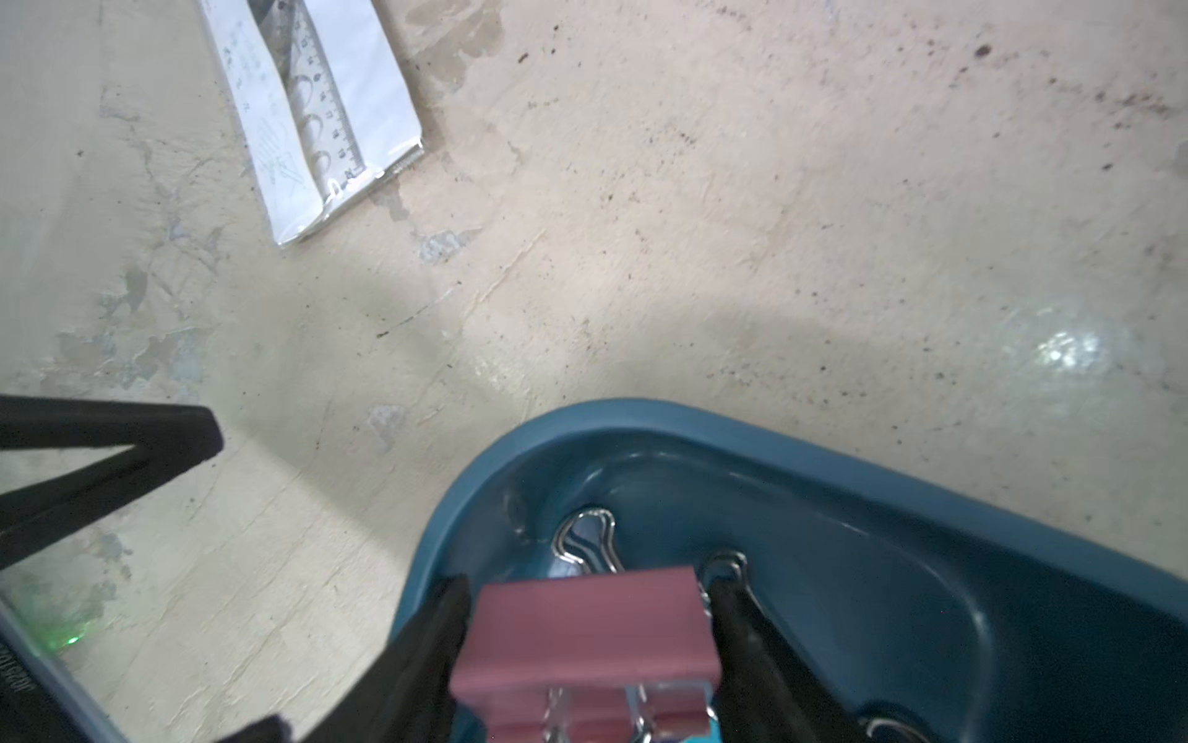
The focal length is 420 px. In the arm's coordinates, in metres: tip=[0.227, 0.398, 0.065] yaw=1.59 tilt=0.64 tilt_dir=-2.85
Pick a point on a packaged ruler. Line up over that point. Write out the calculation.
Packaged ruler: at (319, 91)
Going straight down, the gripper lands at: (589, 606)
Gap right in the picture ≈ -0.128 m
Gap up in the picture ≈ 0.173 m
Picture right, in the arm's axes = (cos(yaw), sin(yaw)) = (cos(1.59), sin(1.59)) = (-0.019, 1.000)
Picture up, in the arm's axes = (-sin(yaw), cos(yaw)) = (-1.000, -0.019)
Move = gap right · picture right + gap up · picture up = -0.128 · (-0.019, 1.000) + 0.173 · (-1.000, -0.019) = (-0.171, -0.131) m
New position = tip + move = (0.227, 0.398) + (-0.171, -0.131) = (0.056, 0.267) m
Length of the move = √((-0.171)² + (-0.131)²) = 0.215 m
Already lined up (within 0.02 m)? 0.215 ≥ 0.02, so no
